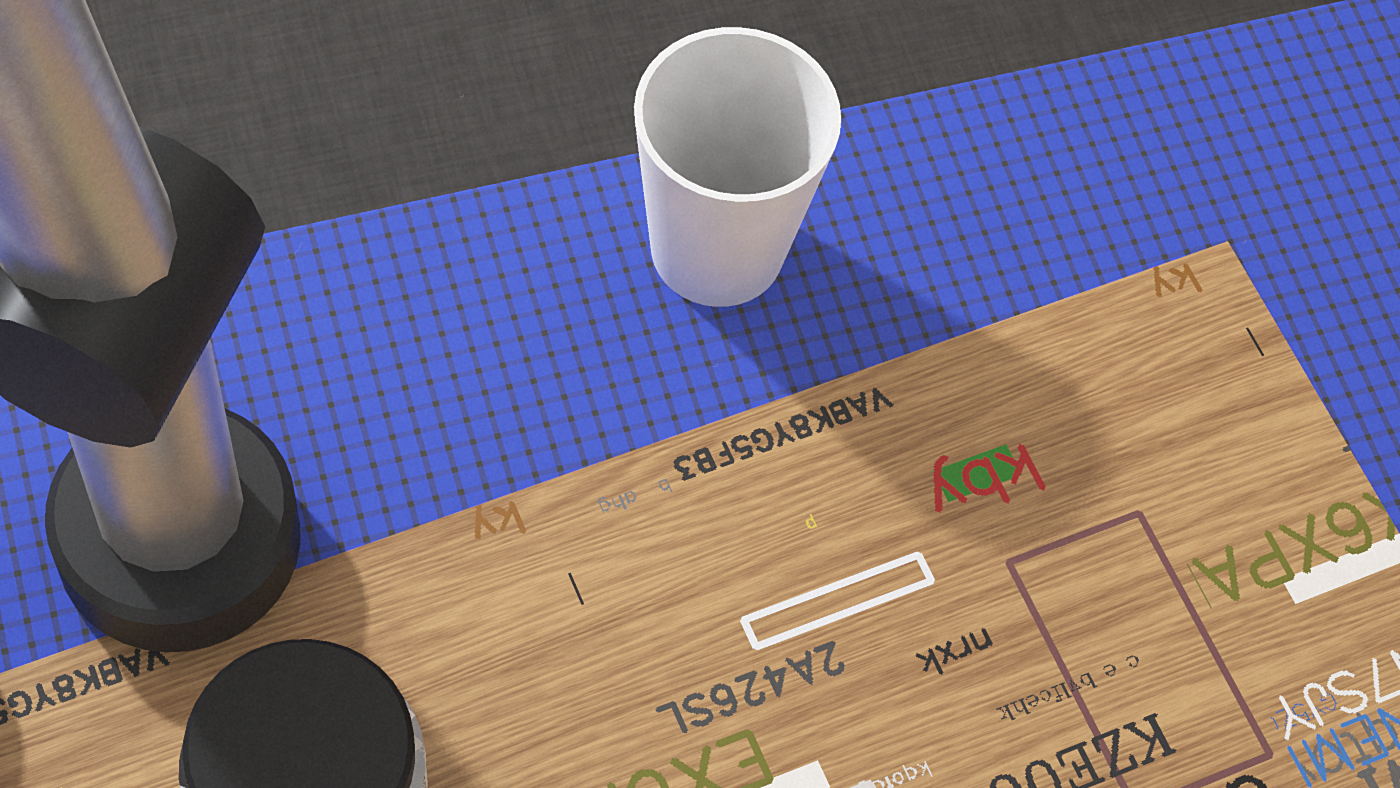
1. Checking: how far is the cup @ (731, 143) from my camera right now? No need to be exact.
Maybe 103 centimeters.
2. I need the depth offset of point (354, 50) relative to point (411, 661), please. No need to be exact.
Looks like 92 centimeters.
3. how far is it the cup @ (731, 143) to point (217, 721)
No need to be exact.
Roughly 34 centimeters.
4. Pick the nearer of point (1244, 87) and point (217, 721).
It looks like point (217, 721) is nearer.
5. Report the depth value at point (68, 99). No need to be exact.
69 centimeters.
